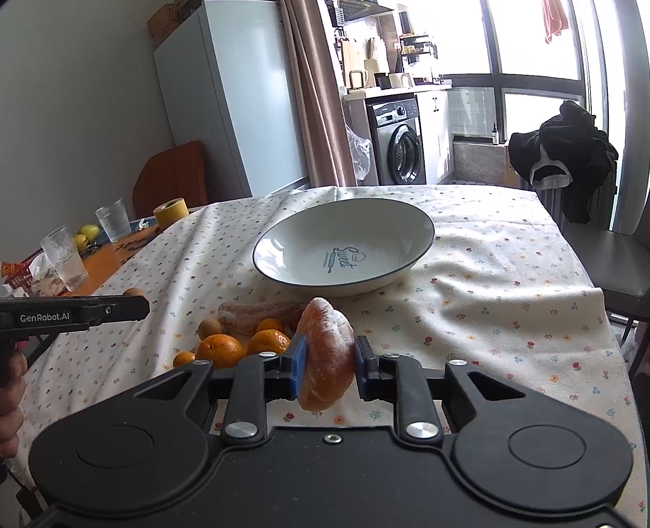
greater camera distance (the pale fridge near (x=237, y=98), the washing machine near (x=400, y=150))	the washing machine
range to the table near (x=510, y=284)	0.265 meters
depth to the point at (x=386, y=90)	1.596 meters
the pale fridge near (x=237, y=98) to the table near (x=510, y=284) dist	1.084 meters
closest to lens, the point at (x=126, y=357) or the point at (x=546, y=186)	the point at (x=126, y=357)
